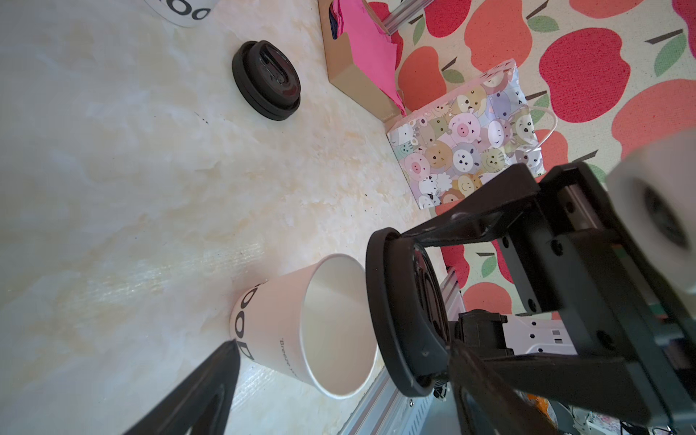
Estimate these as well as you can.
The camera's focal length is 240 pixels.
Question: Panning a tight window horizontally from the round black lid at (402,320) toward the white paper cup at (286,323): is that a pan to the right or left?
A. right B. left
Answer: B. left

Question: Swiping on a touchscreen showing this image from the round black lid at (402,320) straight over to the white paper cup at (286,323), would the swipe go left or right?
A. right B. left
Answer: B. left

